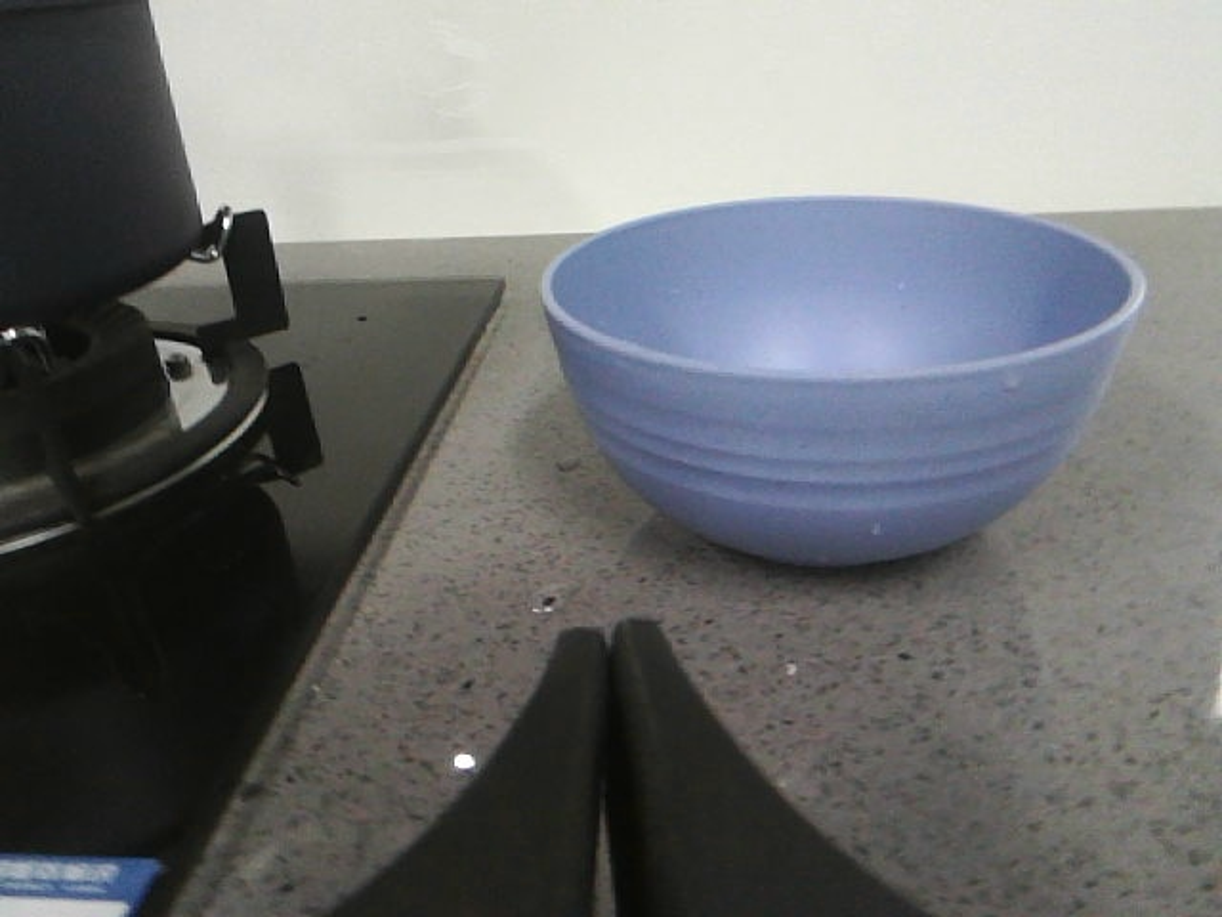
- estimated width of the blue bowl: 12 centimetres
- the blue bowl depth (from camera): 18 centimetres
